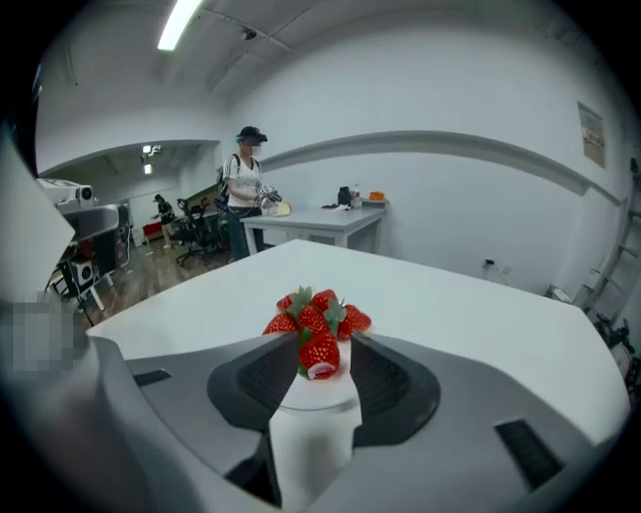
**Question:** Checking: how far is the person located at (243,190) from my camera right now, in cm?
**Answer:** The person located at (243,190) sits about 120.0 centimetres away.

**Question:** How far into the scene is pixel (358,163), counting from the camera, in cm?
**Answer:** Somewhere near 146.7 centimetres.

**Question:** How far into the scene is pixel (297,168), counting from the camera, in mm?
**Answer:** Pixel (297,168) sits about 1872 millimetres away.

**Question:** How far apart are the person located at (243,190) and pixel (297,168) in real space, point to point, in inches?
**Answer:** That's roughly 38.5 inches.

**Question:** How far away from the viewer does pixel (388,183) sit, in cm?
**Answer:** 138.9 centimetres or so.

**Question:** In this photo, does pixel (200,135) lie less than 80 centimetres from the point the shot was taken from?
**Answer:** no

